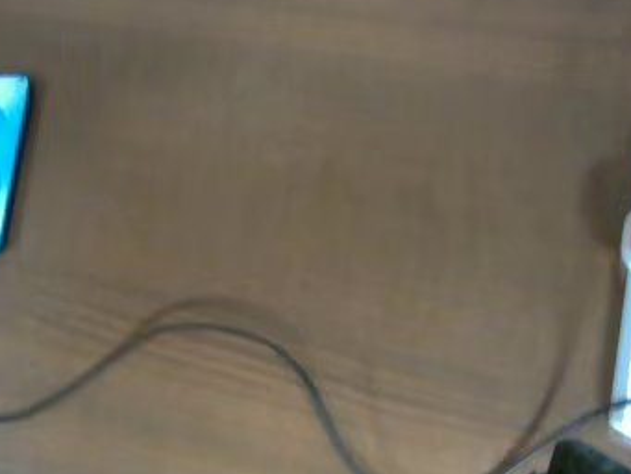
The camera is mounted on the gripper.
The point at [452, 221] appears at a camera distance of 45.7cm.
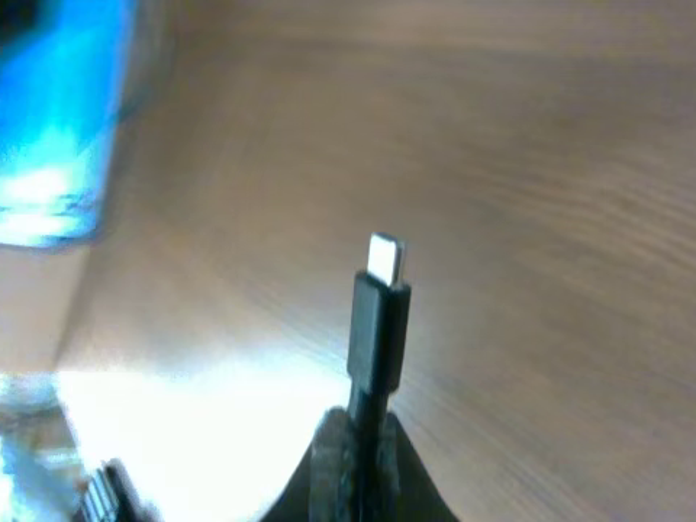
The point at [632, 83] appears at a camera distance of 26.0cm.
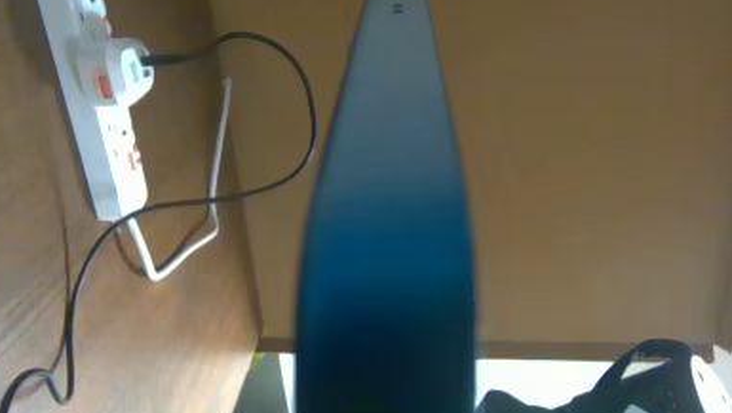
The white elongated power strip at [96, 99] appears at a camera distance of 49.7cm.
